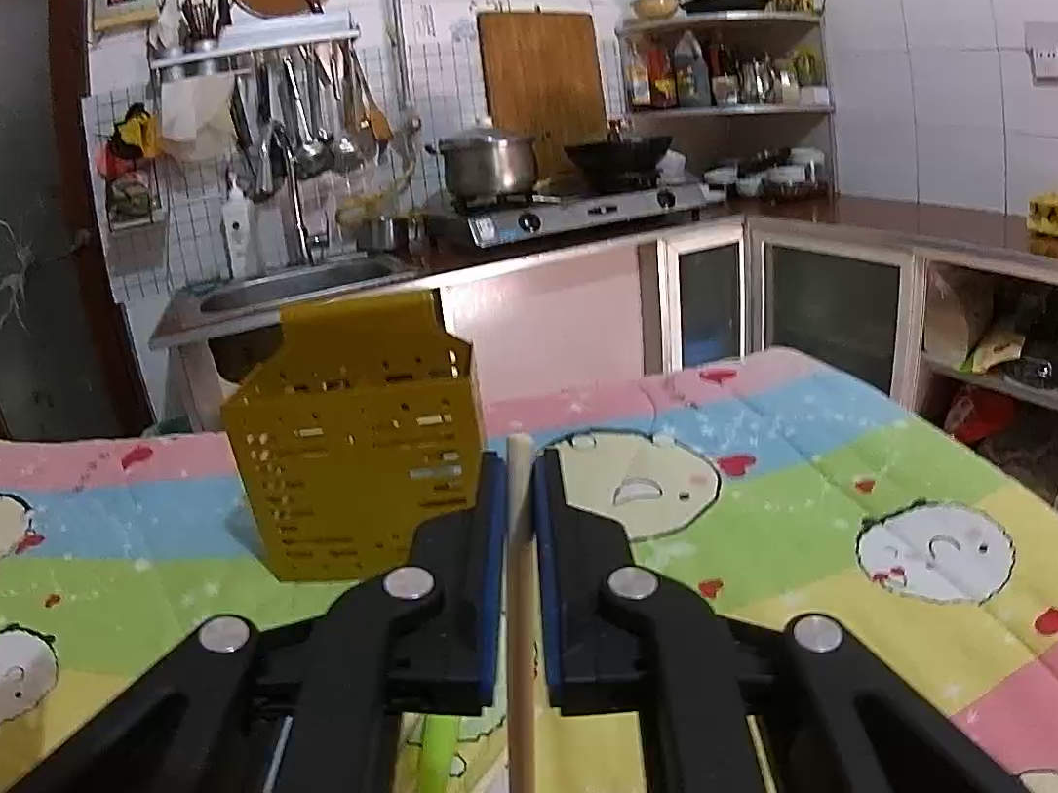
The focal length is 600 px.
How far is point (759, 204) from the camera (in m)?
1.779
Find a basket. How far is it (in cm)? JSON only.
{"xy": [354, 433], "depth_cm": 32.6}
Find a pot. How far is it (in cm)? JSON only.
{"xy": [489, 164], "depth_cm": 145.2}
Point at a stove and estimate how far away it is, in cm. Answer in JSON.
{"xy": [532, 217], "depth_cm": 140.6}
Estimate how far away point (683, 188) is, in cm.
160.5
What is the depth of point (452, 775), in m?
0.205
